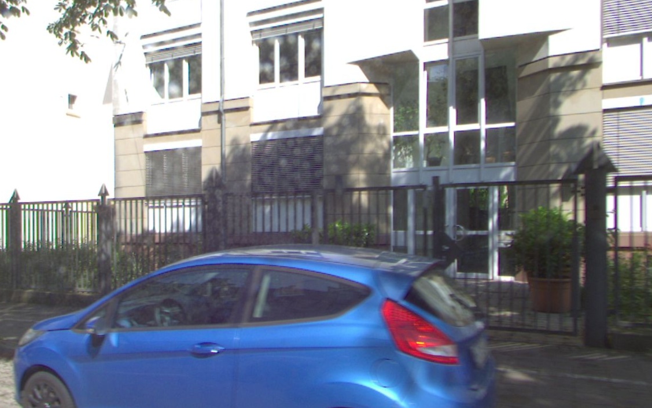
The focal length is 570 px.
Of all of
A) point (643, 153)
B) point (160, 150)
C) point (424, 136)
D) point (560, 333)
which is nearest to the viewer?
point (560, 333)

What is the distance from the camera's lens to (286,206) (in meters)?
15.4

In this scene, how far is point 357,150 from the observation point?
575 inches

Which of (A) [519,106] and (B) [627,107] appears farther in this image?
(A) [519,106]

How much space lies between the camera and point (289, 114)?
15570 millimetres

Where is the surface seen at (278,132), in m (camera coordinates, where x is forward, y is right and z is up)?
(15.42, -1.32, 1.84)

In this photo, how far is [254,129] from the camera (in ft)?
51.5

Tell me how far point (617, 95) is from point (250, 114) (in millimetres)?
8477

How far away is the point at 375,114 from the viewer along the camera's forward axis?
583 inches

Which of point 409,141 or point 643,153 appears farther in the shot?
point 409,141

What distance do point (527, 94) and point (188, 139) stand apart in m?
8.89

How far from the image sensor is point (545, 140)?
13.2m

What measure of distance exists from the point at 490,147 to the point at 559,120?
3.92 m

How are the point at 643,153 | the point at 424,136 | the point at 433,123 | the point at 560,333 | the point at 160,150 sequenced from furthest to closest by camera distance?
the point at 160,150 → the point at 433,123 → the point at 424,136 → the point at 643,153 → the point at 560,333

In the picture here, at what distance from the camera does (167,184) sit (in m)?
16.8

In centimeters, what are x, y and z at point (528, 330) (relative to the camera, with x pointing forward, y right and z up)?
(755, 249, -153)

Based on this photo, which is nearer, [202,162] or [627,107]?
[627,107]

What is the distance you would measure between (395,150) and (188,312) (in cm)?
1203

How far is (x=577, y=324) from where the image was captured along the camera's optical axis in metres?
8.70

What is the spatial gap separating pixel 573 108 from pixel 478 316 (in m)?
10.4

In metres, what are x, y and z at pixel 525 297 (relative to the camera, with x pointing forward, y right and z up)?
(11.26, 3.66, -1.68)

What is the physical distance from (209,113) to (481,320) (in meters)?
13.7

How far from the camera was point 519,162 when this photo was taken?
13795 mm
